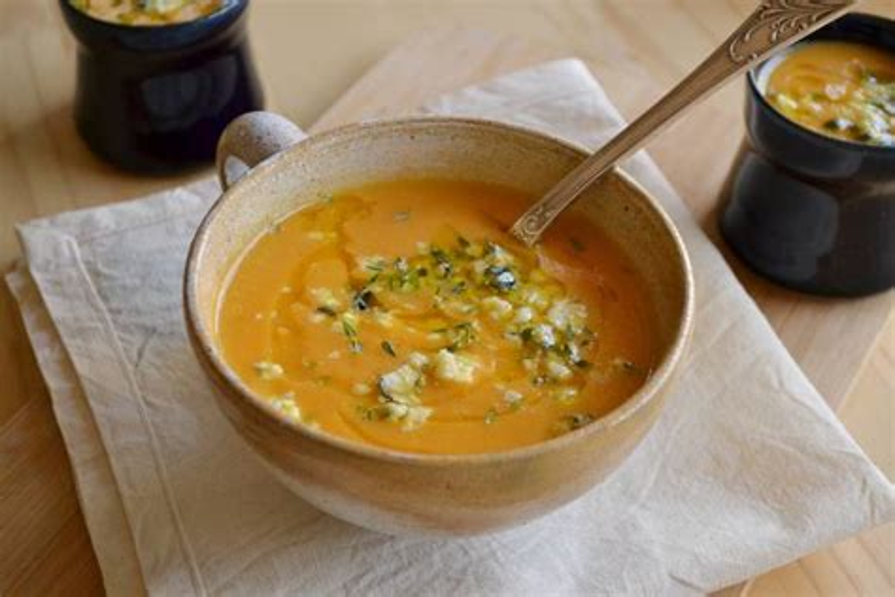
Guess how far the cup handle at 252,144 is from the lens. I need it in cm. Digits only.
54

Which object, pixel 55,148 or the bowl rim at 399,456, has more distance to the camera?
pixel 55,148

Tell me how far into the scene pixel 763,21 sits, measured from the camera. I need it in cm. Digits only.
53

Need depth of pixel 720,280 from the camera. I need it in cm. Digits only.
59

